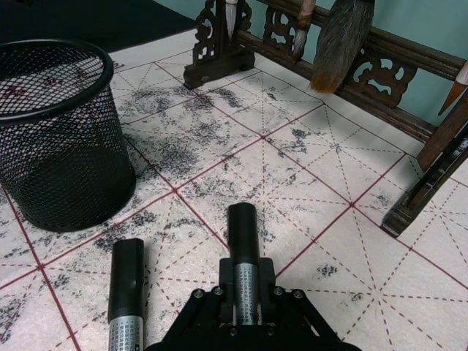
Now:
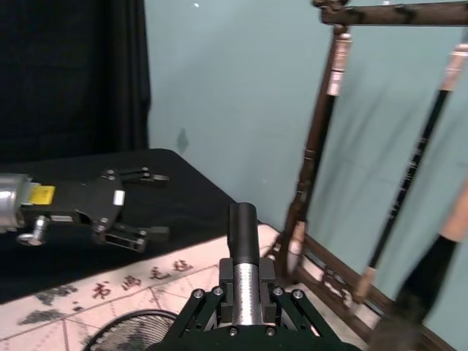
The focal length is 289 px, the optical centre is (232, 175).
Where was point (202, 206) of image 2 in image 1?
[135, 17]
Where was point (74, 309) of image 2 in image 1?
out of view
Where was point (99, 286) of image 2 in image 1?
[12, 87]
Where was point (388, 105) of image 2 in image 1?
out of view
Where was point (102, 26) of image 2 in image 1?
out of view
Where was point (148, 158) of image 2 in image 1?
out of view
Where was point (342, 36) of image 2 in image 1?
out of view
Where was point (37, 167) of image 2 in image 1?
out of view
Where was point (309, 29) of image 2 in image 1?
out of view
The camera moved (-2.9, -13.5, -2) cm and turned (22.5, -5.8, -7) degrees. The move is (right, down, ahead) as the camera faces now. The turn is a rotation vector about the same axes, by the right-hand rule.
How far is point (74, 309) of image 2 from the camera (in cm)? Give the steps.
In image 1: out of view, so can't triangulate
Estimated depth ~ 33.7 cm
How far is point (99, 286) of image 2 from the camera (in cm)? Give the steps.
In image 1: (12, 87)
Lens distortion: small
With the camera's turn undone = (12, 87) rotated by (-22.5, 5.8, 7) degrees = (69, 183)
Shift in y = 183 - 286 = -103 px
Pixels from centre = 183 - 175 = 8 px
Depth = (focal length * move down - pixels from centre * move ahead) / shift = (289 * (-13.5) - 8 * (-2)) / (-103) = (-3901.5 - (-16)) / (-103) = -3885.5 / (-103) = 37.7 cm
